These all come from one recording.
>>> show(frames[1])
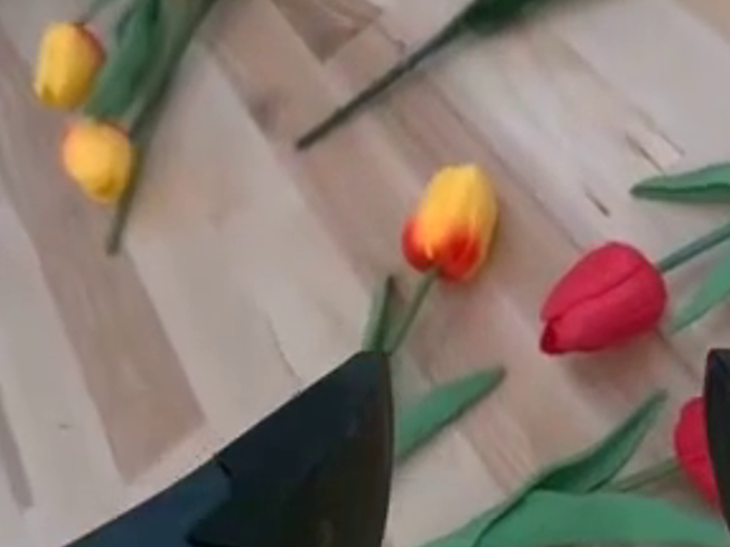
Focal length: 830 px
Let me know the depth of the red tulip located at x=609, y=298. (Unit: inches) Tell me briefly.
It's roughly 10.2 inches from the lens.
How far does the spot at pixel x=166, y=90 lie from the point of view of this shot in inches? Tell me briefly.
Looks like 17.9 inches.
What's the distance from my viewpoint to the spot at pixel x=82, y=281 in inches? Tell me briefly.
I'd estimate 17.0 inches.
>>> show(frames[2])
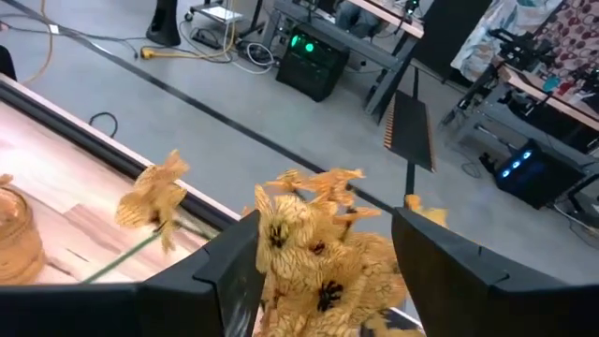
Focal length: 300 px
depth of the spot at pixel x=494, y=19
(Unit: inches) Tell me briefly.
Somewhere near 177.4 inches.
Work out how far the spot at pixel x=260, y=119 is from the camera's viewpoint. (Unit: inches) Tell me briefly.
About 89.8 inches.
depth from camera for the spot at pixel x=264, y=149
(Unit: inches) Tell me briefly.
The camera is 80.7 inches from the spot at pixel x=264, y=149.
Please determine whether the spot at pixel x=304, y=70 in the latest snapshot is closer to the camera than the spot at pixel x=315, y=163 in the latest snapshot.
Nope
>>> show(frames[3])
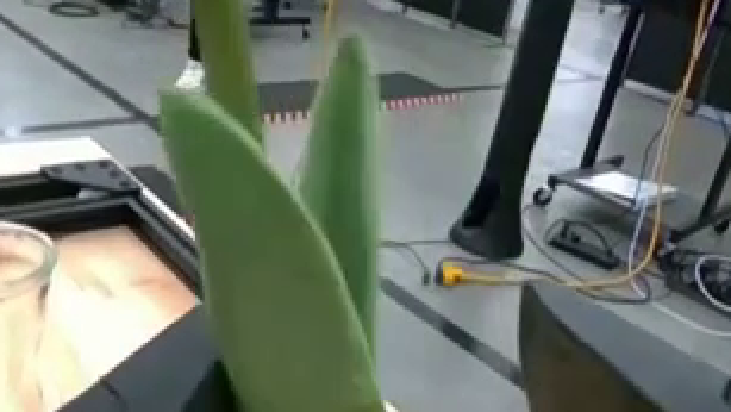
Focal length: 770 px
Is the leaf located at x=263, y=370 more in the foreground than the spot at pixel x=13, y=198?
Yep
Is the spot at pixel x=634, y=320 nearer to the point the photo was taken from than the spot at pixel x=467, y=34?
Yep
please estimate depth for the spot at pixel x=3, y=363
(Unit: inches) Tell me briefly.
It's roughly 10.5 inches from the lens.
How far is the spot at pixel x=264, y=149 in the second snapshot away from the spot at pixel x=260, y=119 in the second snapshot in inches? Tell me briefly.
That's roughly 13.4 inches.
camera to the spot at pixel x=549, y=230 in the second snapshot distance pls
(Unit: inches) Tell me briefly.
I'd say 107.5 inches.
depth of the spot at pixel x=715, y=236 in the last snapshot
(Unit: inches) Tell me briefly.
It's roughly 125.9 inches from the lens.
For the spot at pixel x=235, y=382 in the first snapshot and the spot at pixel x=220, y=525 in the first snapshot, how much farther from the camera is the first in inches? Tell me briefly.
Estimated 11.7 inches.
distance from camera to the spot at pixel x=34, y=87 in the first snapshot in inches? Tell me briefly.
It's 20.2 inches away.
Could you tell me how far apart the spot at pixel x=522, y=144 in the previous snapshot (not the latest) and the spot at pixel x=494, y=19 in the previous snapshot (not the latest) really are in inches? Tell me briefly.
About 100.1 inches.
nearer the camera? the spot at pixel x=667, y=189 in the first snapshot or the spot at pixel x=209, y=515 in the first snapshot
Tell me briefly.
The spot at pixel x=209, y=515 in the first snapshot, I think.
